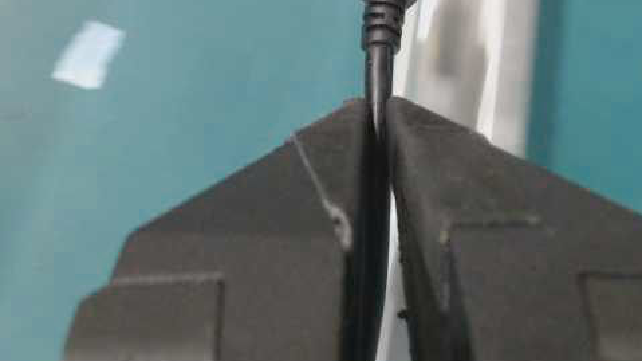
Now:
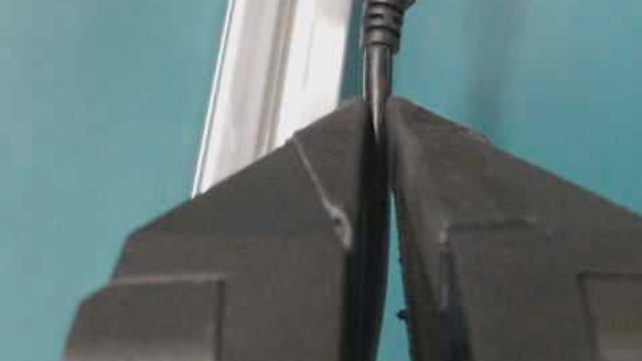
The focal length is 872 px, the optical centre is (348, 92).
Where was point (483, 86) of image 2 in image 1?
out of view
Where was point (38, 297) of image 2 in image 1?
hidden
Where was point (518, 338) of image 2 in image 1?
on the gripper
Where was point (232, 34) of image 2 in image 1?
[428, 4]
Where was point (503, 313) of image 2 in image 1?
on the gripper
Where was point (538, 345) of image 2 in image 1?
on the gripper
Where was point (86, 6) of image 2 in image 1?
out of view
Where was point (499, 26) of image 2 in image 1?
out of view
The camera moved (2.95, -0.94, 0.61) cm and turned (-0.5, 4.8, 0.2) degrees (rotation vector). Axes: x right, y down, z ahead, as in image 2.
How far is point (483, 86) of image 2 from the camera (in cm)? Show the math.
Same point in image 1: out of view, so can't triangulate
Estimated depth ≈ 25.3 cm
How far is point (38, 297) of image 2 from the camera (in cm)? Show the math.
Same point in image 1: hidden, so can't triangulate
Estimated depth ≈ 20.2 cm
